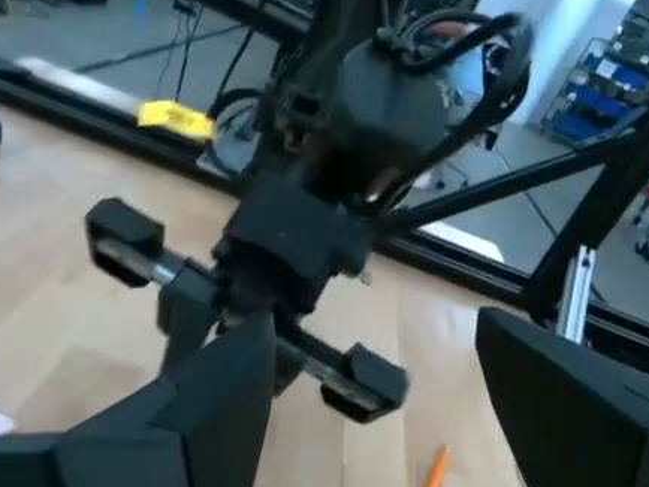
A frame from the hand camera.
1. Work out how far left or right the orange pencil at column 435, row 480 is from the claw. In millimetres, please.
61 millimetres to the right
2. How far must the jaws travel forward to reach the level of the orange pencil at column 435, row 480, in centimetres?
Around 15.1 centimetres
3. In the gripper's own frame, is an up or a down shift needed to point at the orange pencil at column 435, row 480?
Down
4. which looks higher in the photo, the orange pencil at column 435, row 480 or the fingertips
The fingertips
